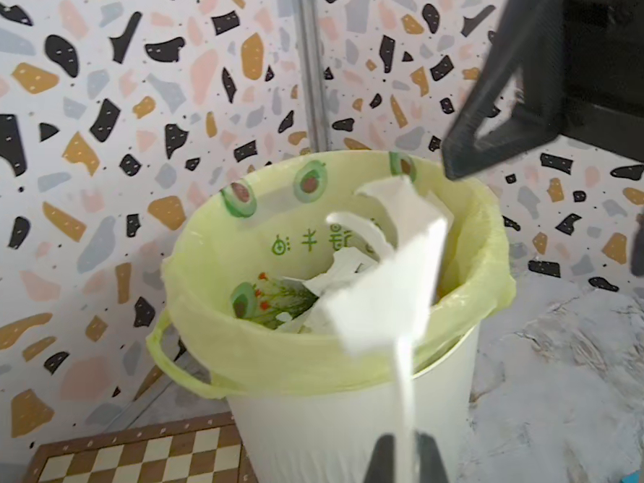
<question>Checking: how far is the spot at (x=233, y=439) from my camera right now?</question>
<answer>It's about 595 mm away.</answer>
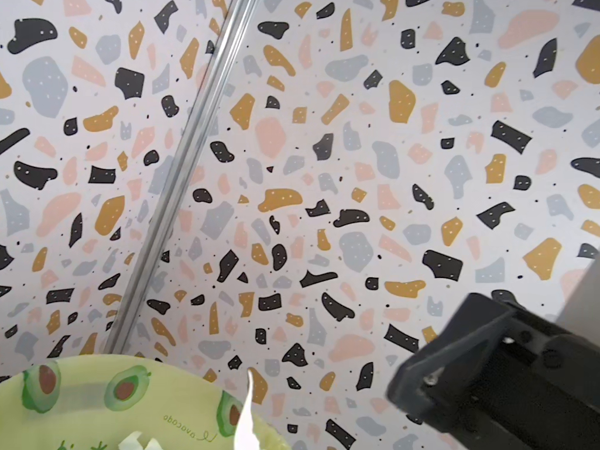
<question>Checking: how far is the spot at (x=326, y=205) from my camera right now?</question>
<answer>It's about 653 mm away.</answer>
